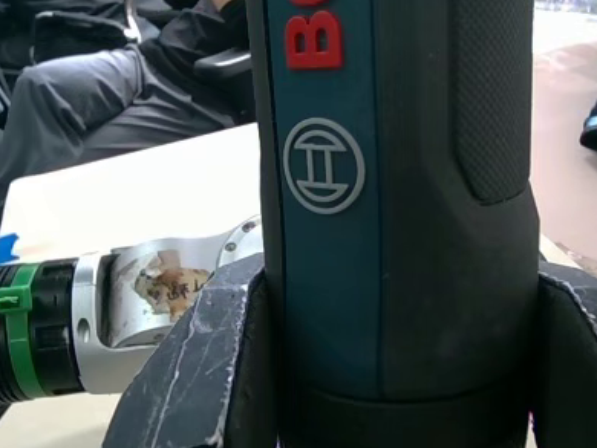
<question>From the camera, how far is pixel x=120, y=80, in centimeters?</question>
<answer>130.6 cm.</answer>
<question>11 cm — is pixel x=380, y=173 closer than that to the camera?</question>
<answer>Yep.</answer>
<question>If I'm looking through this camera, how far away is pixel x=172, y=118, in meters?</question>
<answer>1.305 m.</answer>
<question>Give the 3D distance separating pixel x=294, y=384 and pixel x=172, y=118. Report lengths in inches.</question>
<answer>50.2 in.</answer>
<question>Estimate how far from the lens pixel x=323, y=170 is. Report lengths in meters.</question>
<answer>0.070 m.</answer>
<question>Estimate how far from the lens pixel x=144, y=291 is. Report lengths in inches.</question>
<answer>9.6 in.</answer>
